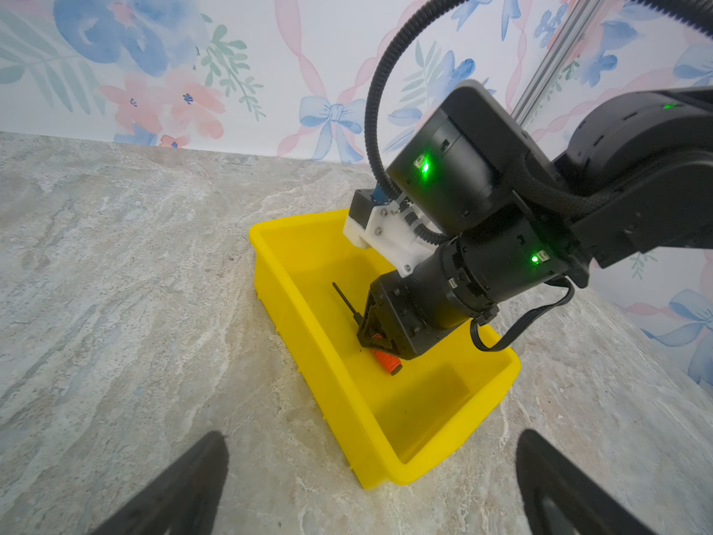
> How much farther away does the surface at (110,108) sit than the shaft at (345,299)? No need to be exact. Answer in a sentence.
My estimate is 6cm.
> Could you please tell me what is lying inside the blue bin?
The bin is yellow; a screwdriver-like tool.
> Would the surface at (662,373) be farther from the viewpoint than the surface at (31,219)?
yep
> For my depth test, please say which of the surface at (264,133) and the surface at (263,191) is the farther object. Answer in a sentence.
The surface at (264,133) is further away.
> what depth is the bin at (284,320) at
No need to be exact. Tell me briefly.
About 28cm from the camera.
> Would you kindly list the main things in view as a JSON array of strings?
["yellow bin", "black robot arm", "tool with a thin dark shaft and an orange-red handle", "marble-patterned surface", "floral wall covering", "gripper fingers"]
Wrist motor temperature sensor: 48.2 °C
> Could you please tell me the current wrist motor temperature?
The wrist motor temperature is 48.2 °C.
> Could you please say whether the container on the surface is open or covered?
The container is open at the top, with no lid on it.
